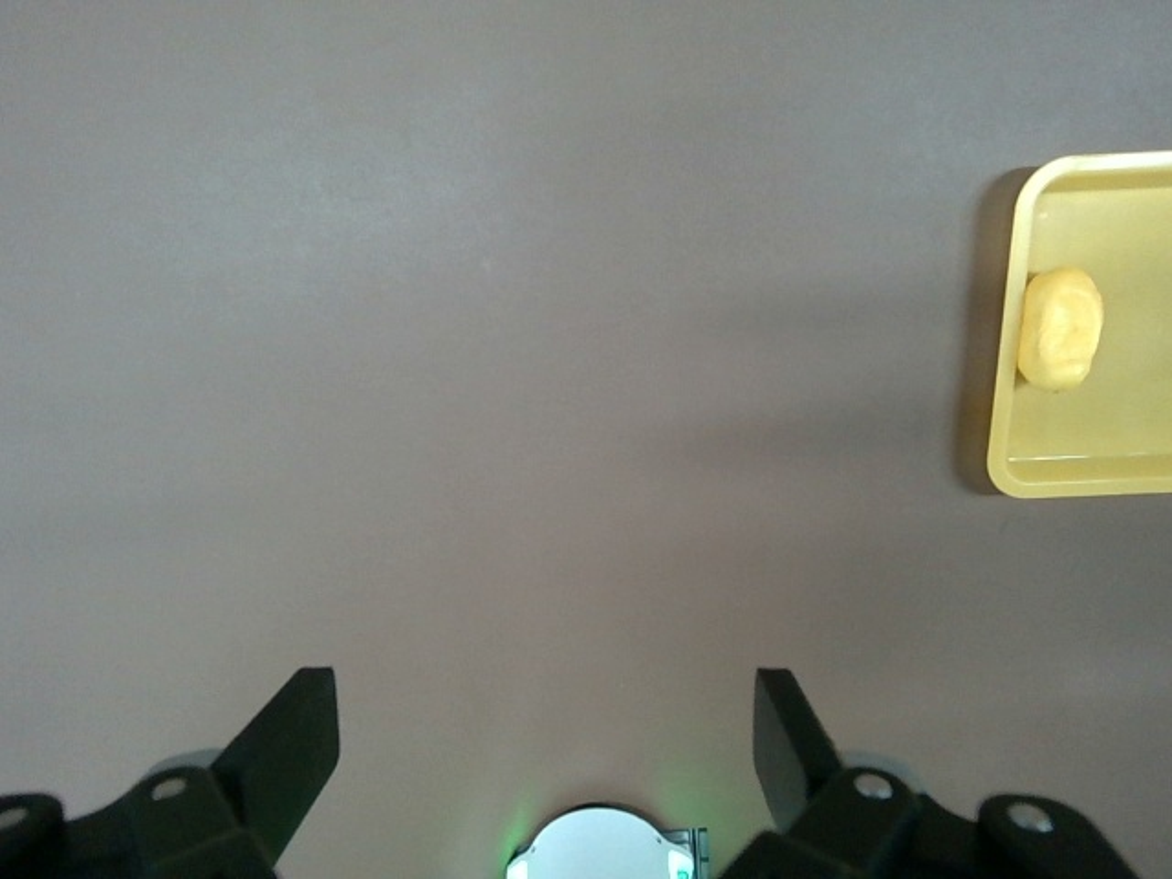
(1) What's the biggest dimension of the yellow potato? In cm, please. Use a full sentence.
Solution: The actual length of the yellow potato is close to 8.9 cm.
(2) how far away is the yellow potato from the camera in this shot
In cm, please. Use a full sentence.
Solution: From the viewpoint of this photo, the yellow potato is 51.3 cm away.
